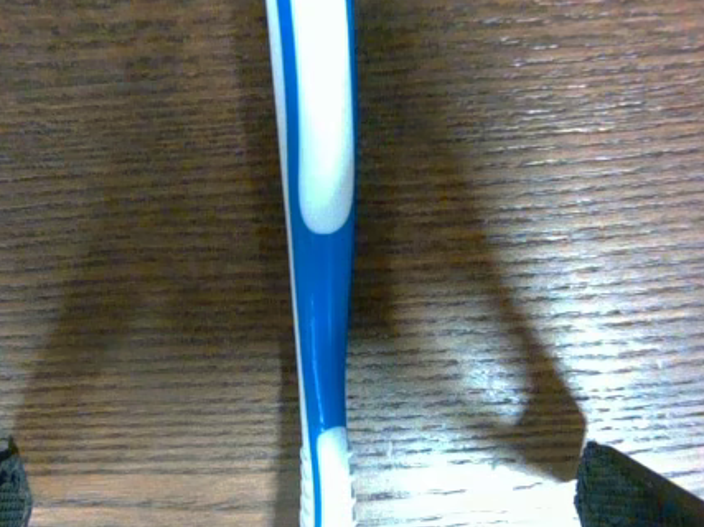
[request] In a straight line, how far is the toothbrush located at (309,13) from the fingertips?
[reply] 3 inches.
